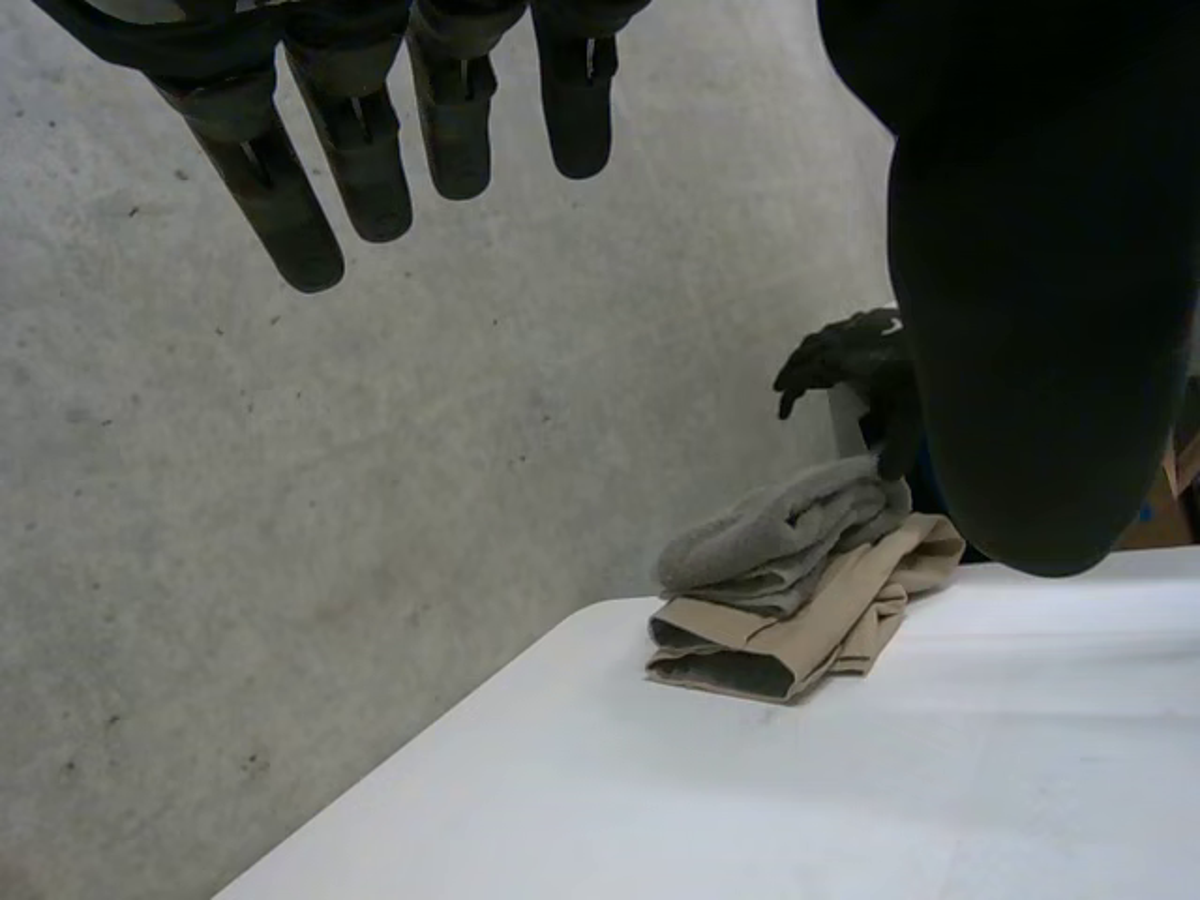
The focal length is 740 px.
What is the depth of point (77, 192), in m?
0.622
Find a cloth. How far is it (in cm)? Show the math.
Pixel: (719, 647)
Edges: (651, 678), (952, 572)
Apparent span = sqrt((952 - 651)**2 + (678 - 572)**2) = 319 px
True span ~ 27.5 cm
Distance from the camera = focal length * true span / apparent span = 740 * 27.5 / 319 = 63.8 cm
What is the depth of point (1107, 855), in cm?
33.0
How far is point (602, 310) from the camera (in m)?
1.126
